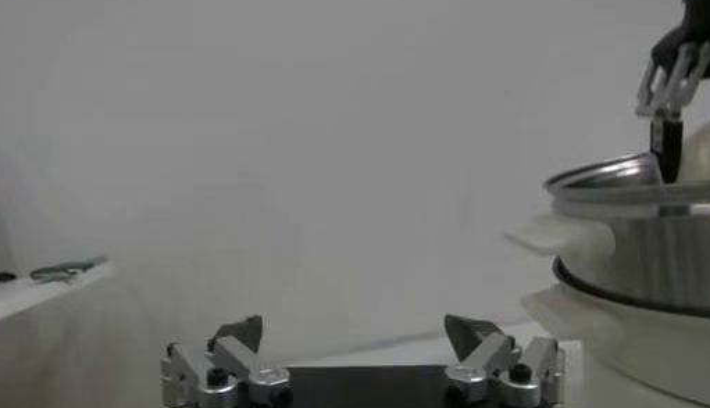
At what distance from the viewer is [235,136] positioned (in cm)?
66.9

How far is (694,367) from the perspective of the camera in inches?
10.22

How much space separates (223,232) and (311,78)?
0.863ft

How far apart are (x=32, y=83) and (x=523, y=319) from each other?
82.1cm

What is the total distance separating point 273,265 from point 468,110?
14.23 inches

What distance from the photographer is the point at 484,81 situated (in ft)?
2.116

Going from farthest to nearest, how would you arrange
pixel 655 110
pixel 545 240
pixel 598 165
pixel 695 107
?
1. pixel 695 107
2. pixel 598 165
3. pixel 655 110
4. pixel 545 240

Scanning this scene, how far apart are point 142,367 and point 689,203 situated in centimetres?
73.7

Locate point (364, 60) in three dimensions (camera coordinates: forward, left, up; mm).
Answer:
(651, -13, 202)

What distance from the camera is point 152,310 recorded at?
696 mm

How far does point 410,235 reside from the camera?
0.668m

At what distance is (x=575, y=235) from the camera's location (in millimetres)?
295

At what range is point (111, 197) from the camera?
0.686 meters

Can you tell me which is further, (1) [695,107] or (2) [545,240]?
(1) [695,107]

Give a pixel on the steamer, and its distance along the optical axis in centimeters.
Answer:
(674, 257), 25.6 centimeters

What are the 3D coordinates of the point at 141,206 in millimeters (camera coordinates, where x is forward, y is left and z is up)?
(684, 330, -3)

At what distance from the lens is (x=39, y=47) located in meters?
0.674

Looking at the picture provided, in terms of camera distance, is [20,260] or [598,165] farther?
[20,260]
